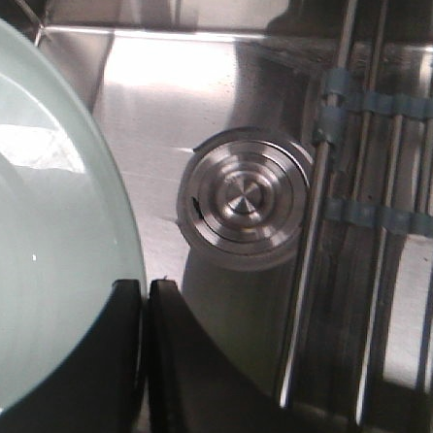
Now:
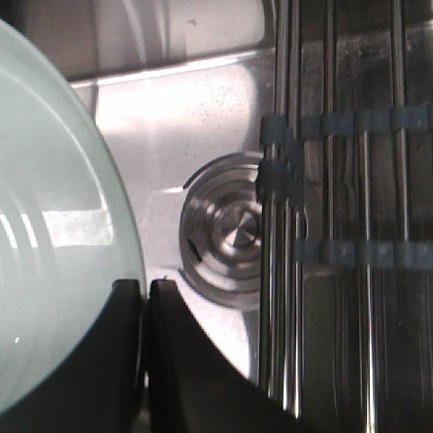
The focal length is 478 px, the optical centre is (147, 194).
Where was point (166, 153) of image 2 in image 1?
[185, 115]
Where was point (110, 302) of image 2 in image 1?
on the gripper
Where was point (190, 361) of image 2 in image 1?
on the gripper
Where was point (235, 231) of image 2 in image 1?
[239, 198]
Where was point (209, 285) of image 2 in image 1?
[207, 243]
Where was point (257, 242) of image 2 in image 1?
[256, 213]
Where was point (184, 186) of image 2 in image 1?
[195, 150]
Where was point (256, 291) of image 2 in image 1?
[253, 255]
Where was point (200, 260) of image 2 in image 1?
[202, 219]
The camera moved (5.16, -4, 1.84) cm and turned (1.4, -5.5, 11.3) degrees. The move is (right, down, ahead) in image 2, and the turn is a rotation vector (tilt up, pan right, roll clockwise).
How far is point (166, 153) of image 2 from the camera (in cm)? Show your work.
In image 1: (185, 115)
Lens distortion: small
With the camera's turn undone = (185, 115) rotated by (-1.4, 5.5, -11.3) degrees = (216, 116)
Disparity in x = 216 − 166 = 50 px
Pixels from centre = 216 − 147 = 69 px
Depth = (focal length × move right − pixels from centre × move ahead) / disparity = (478 × 5.16 − 69 × 1.84) / 50 = (2466.48 − 126.96) / 50 = 2339.52 / 50 = 46.8 cm
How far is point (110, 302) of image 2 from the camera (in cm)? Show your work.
In image 1: it moves with the camera, so can't triangulate
Depth by eye ≈ 10.1 cm
